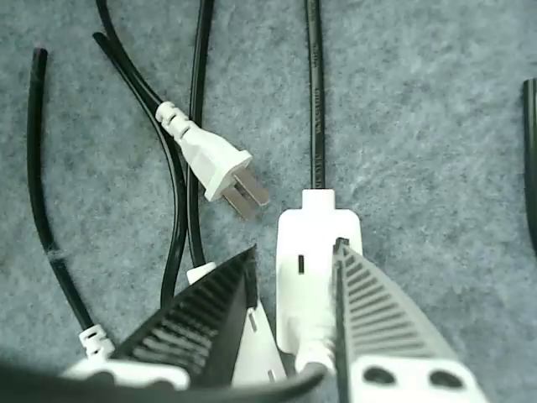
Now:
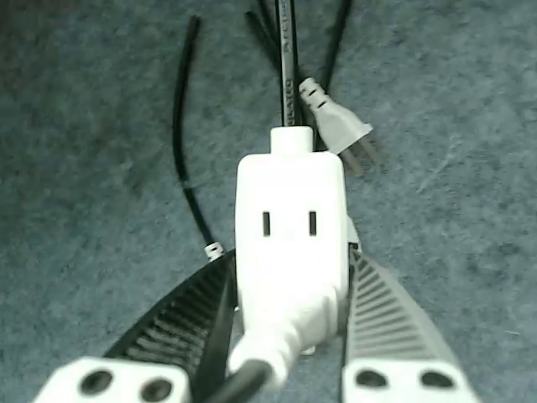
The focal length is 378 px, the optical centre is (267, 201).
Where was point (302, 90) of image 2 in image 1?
[160, 118]
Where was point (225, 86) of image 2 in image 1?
[84, 127]
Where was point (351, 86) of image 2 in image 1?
[229, 105]
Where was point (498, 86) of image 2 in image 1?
[414, 76]
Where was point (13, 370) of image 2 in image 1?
out of view
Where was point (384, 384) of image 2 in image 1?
on the gripper
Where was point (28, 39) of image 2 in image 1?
out of view
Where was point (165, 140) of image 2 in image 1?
[27, 202]
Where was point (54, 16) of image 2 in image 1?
out of view
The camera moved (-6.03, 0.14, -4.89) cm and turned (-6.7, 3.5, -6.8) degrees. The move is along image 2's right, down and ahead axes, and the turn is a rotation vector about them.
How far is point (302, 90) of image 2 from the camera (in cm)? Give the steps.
Match in image 1: (160, 118)
Lens distortion: small
Without the rotation = (160, 118) rotated by (6.7, -3.5, 6.8) degrees = (144, 54)
Shift in x = 144 − 302 = -158 px
Pixels from centre = 144 − 267 = -123 px
Depth = (focal length × move right − pixels from centre × move ahead) / shift = (378 × (-6.03) − (-123) × (-4.89)) / (-158) = (-2279.34 − 601.47) / (-158) = -2880.81 / (-158) = 18.2 cm
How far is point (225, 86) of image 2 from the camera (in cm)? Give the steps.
Match in image 1: (84, 127)
Lens distortion: small
Without the rotation = (84, 127) rotated by (6.7, -3.5, 6.8) degrees = (61, 52)
Shift in x = 61 − 225 = -164 px
Pixels from centre = 61 − 267 = -206 px
Depth = (focal length × move right − pixels from centre × move ahead) / shift = (378 × (-6.03) − (-206) × (-4.89)) / (-164) = (-2279.34 − 1007.34) / (-164) = -3286.68 / (-164) = 20.0 cm
